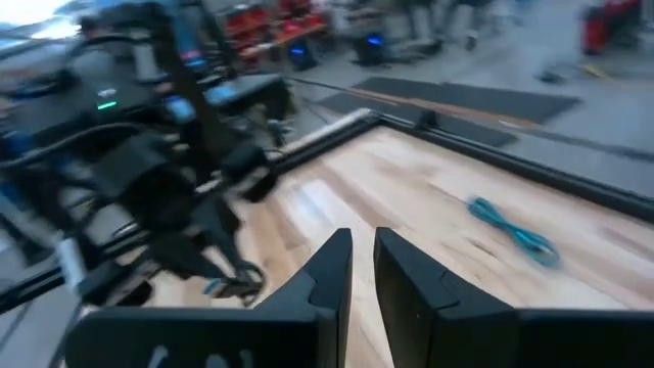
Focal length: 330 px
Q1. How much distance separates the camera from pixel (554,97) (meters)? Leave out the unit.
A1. 2.567

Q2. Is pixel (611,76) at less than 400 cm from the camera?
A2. Yes

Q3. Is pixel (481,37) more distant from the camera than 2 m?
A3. Yes

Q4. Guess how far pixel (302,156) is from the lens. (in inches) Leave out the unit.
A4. 32.9

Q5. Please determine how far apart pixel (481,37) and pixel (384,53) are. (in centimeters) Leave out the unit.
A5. 126.6

